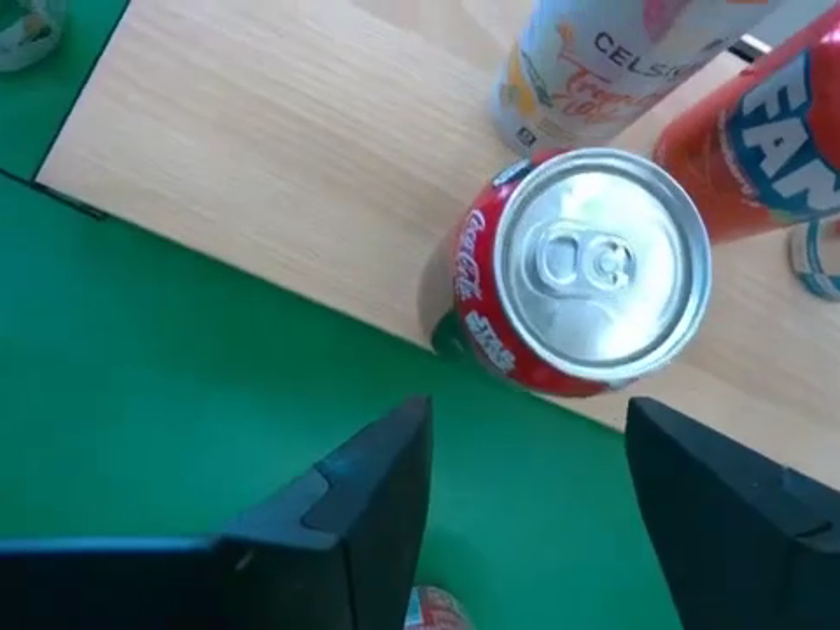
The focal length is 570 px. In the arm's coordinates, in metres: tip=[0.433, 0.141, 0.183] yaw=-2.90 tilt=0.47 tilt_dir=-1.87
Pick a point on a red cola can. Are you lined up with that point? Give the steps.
Red cola can: pixel (566, 289)
Spot straight below the gripper: (408, 375)
Gap right in the picture ≈ 0.014 m
Gap up in the picture ≈ 0.026 m
Picture right, in the arm's axes = (cos(yaw), sin(yaw)) = (cos(-2.90), sin(-2.90)) = (-0.971, -0.239)
Picture up, in the arm's axes = (-sin(yaw), cos(yaw)) = (0.239, -0.971)
Move = gap right * picture right + gap up * picture up = 0.014 * (-0.971, -0.239) + 0.026 * (0.239, -0.971) = (-0.007, -0.029) m
New position = tip + move = (0.433, 0.141) + (-0.007, -0.029) = (0.426, 0.112) m
Length of the move = sqrt((-0.007)^2 + (-0.029)^2) = 0.030 m
Lined up (within 0.02 m)? 0.030 >= 0.02, so no
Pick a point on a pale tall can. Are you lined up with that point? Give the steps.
Pale tall can: pixel (604, 53)
Spot straight below the gripper: (408, 375)
Gap right in the picture ≈ 0.038 m
Gap up in the picture ≈ 0.099 m
Picture right, in the arm's axes = (cos(yaw), sin(yaw)) = (cos(-2.90), sin(-2.90)) = (-0.971, -0.239)
Picture up, in the arm's axes = (-sin(yaw), cos(yaw)) = (0.239, -0.971)
Move = gap right * picture right + gap up * picture up = 0.038 * (-0.971, -0.239) + 0.099 * (0.239, -0.971) = (-0.013, -0.105) m
New position = tip + move = (0.433, 0.141) + (-0.013, -0.105) = (0.420, 0.036) m
Length of the move = sqrt((-0.013)^2 + (-0.105)^2) = 0.106 m
Lined up (within 0.02 m)? 0.106 >= 0.02, so no
